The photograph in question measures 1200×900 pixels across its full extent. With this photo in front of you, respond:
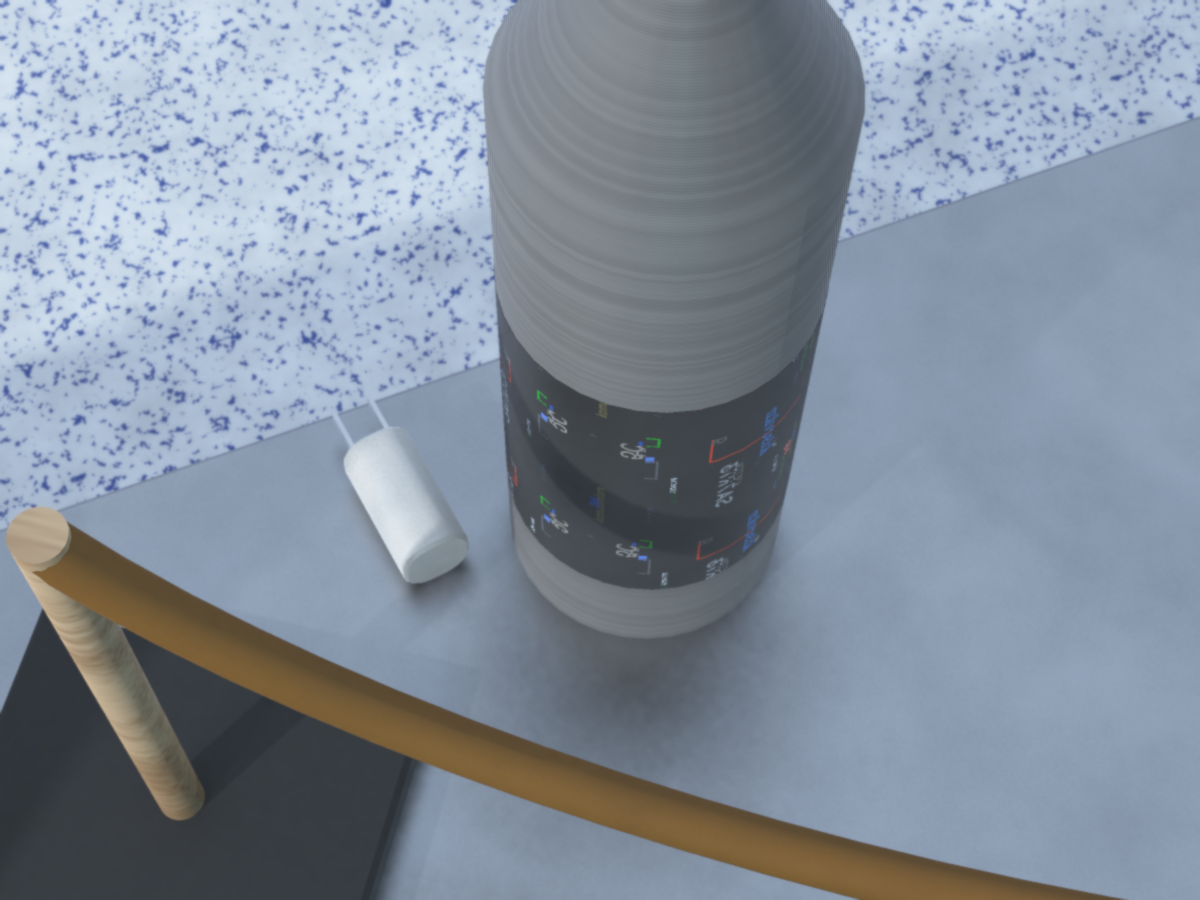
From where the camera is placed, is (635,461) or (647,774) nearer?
(635,461)

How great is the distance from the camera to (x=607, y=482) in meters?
0.578

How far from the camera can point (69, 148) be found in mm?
1521

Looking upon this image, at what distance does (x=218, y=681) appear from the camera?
0.651 meters

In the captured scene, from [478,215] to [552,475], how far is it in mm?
924

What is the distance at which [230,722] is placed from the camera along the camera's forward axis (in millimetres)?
645

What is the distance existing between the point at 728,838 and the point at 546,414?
12.2 centimetres

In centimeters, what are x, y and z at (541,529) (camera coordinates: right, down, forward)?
(-1.8, 2.4, 63.5)

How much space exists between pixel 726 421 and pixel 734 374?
25mm

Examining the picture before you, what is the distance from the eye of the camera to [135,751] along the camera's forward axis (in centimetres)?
57.5

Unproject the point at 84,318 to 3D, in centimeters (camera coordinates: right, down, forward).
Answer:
(-35.4, -9.0, 145.8)

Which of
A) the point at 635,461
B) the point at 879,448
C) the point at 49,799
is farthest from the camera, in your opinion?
the point at 879,448

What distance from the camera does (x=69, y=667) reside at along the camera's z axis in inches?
25.70

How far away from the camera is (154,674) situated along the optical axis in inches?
25.67

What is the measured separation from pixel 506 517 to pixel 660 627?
0.215ft

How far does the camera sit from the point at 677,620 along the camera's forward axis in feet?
2.181

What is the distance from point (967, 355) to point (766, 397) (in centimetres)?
19.3

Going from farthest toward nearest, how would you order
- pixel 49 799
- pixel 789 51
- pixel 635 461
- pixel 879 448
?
pixel 879 448 → pixel 49 799 → pixel 635 461 → pixel 789 51

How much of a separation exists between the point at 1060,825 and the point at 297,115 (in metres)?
1.021

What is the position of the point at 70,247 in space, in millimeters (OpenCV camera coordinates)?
(-370, -142, 1483)

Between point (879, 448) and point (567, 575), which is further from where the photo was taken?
point (879, 448)

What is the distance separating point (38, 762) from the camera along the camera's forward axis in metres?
0.639

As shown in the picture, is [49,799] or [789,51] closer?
[789,51]
